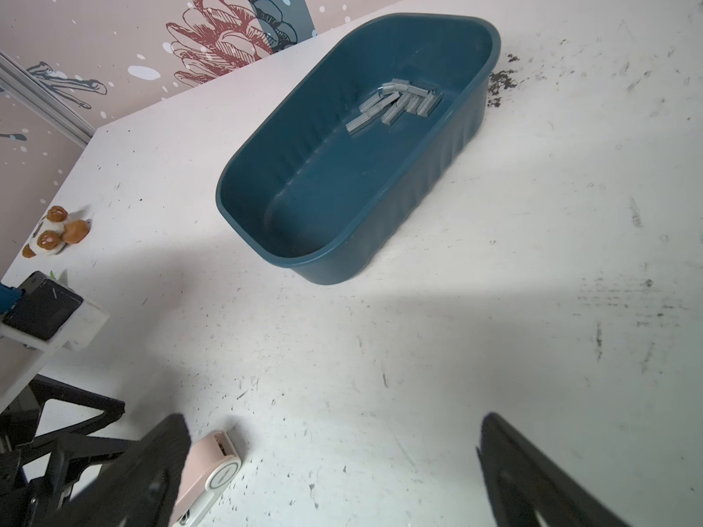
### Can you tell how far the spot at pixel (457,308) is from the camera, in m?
0.214 m

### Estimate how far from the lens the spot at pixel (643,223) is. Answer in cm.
19.9 cm

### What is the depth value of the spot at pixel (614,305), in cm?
18.5 cm

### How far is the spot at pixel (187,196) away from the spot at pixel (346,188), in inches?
9.7 in

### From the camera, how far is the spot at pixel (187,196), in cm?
39.8 cm

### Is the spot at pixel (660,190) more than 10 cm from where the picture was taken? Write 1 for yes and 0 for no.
1

